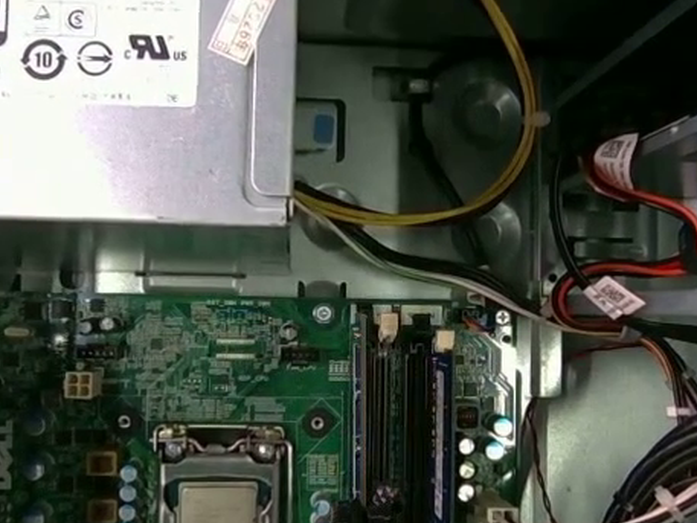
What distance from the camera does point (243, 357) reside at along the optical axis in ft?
0.77

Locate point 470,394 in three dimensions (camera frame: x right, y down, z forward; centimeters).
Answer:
(4.9, 5.3, 24.1)

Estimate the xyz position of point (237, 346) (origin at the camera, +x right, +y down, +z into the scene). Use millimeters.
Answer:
(-44, 34, 236)

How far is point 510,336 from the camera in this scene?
24.5cm

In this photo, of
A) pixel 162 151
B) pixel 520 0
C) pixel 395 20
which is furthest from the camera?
pixel 395 20

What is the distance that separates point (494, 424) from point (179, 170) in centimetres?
17.9

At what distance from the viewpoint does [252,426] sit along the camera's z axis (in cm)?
23.3

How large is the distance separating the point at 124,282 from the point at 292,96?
16.2 centimetres

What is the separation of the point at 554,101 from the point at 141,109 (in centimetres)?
20.6

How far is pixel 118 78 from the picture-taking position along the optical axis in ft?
0.32

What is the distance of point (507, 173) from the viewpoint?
0.21m

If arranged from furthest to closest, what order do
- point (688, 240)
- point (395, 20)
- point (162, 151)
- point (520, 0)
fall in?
1. point (395, 20)
2. point (520, 0)
3. point (688, 240)
4. point (162, 151)

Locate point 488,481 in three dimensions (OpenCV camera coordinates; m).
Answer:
(0.055, 0.086, 0.233)

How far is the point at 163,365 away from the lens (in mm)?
232

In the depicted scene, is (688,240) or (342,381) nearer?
(688,240)

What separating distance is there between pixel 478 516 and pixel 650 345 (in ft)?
0.29

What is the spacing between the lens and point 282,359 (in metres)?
0.23

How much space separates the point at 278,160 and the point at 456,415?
0.537 ft

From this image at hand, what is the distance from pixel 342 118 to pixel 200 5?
0.525 ft

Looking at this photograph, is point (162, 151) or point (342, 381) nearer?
point (162, 151)

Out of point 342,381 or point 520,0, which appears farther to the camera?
point 342,381

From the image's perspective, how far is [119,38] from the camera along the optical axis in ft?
0.33

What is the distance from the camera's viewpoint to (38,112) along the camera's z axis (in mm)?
97
